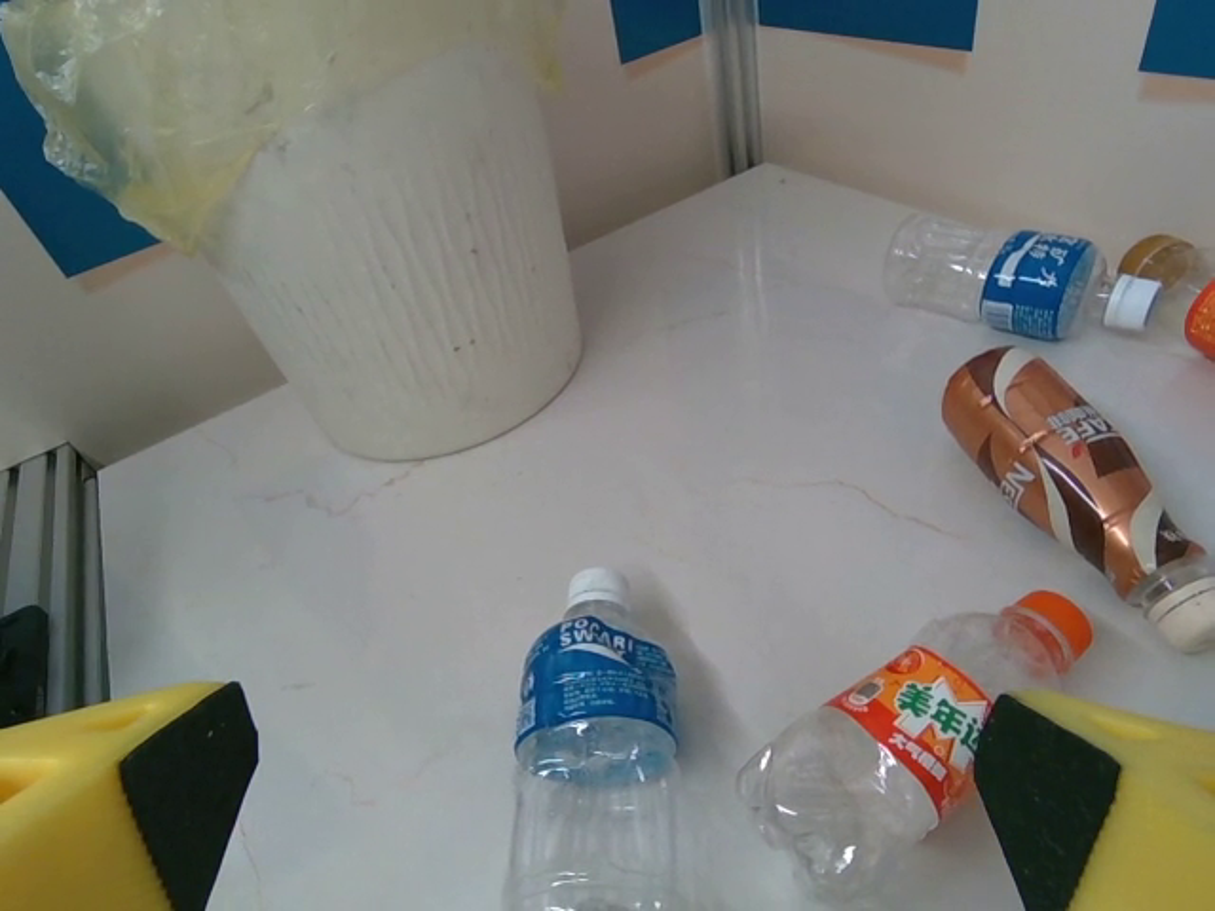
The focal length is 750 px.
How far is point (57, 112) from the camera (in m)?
0.371
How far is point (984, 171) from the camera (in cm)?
59.7
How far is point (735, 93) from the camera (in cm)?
78.5
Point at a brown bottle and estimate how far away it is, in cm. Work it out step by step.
Position in the image: (1065, 469)
Edge pixels: (1056, 538), (1136, 457)
Size in the image = sqrt((1136 - 1056)**2 + (538 - 457)**2) = 114 px
Actual size ~ 5.0 cm
Depth = focal length * actual size / size in the image = 750 * 5.0 / 114 = 32.9 cm
